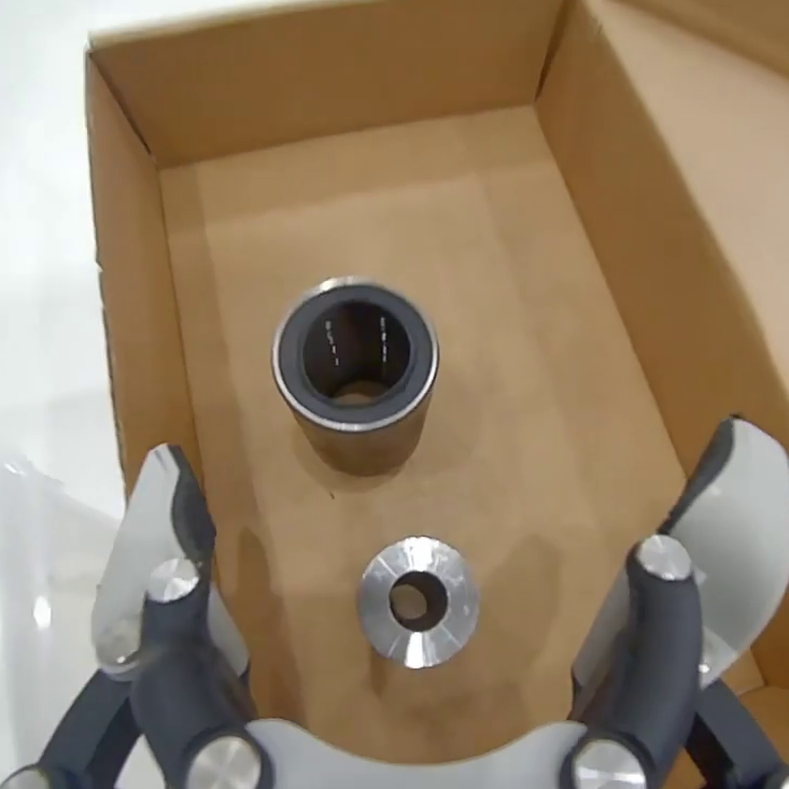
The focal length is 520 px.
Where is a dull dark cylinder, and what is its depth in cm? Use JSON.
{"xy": [354, 355], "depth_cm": 18.9}
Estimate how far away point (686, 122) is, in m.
0.206
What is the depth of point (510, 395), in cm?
22.9
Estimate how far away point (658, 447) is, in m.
0.226
